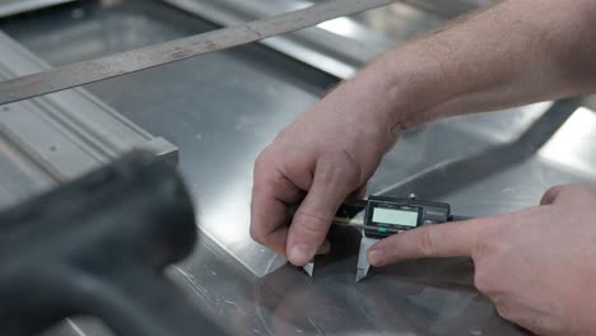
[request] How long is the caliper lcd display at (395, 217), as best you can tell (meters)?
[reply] 0.033
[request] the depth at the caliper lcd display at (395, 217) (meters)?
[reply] 0.780
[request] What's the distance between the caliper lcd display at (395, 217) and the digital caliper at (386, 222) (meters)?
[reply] 0.009
